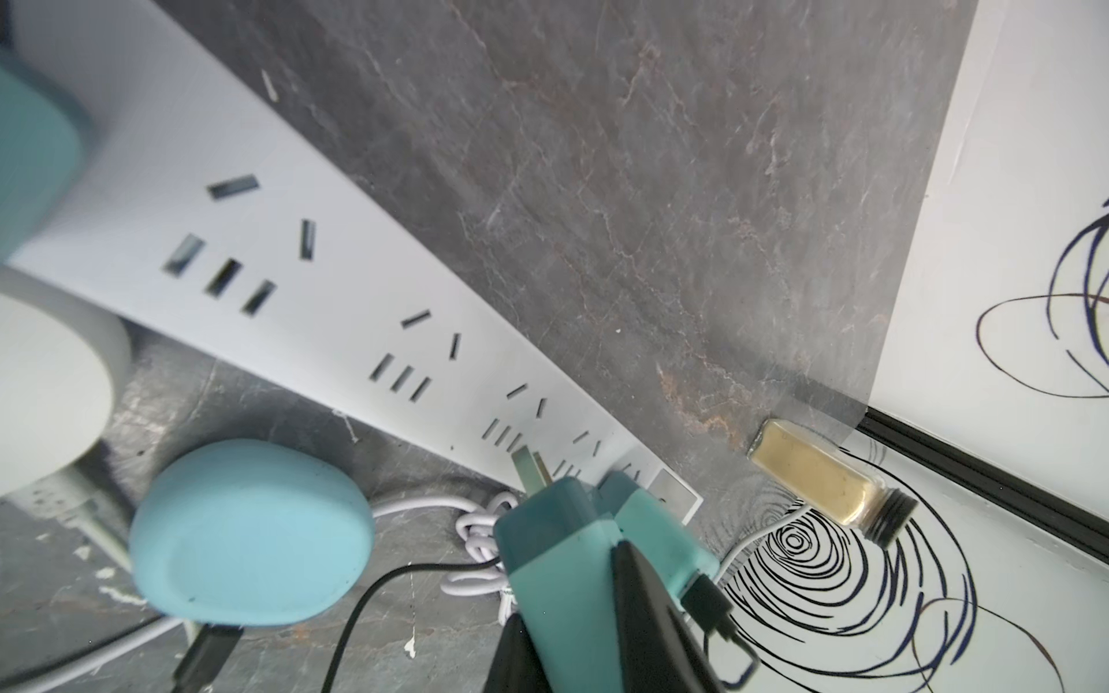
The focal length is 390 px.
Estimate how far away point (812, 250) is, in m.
0.242
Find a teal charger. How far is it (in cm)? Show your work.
Position in the image: (252, 528)
Edge pixels: (244, 625), (259, 441)
Size in the image = sqrt((259 - 244)**2 + (625 - 441)**2) = 185 px
Physical size ~ 4.9 cm
Distance from the camera = focal length * physical size / size in the image = 390 * 4.9 / 185 = 10.3 cm
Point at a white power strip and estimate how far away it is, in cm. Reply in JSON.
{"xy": [214, 232], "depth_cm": 7.8}
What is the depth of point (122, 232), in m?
0.071
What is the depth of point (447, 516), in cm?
18.0
